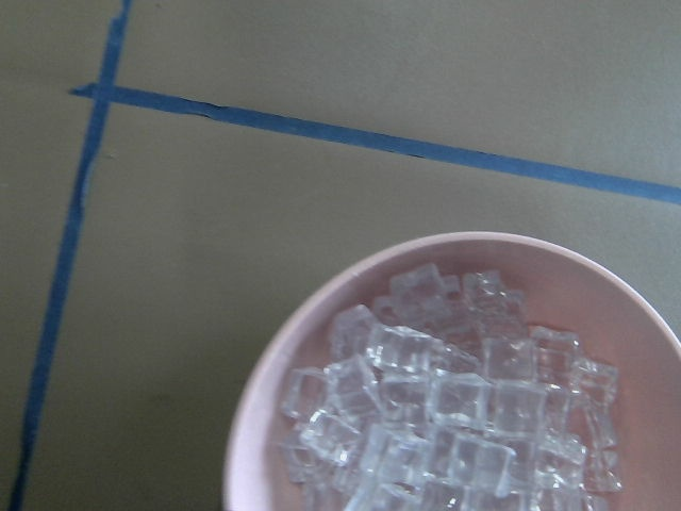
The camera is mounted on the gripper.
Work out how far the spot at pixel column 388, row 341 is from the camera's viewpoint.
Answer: About 24.3 cm
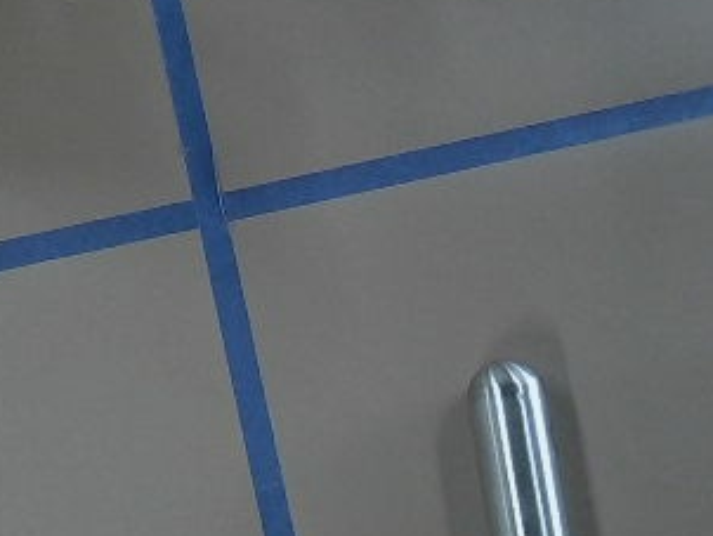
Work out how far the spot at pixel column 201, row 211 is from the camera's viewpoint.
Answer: About 36.7 cm
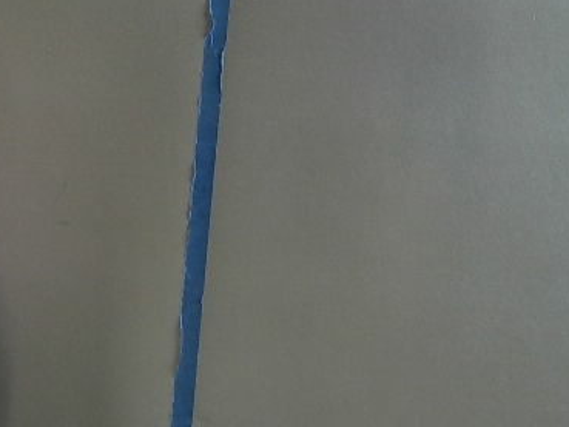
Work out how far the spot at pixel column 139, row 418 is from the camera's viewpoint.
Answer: About 34.0 cm
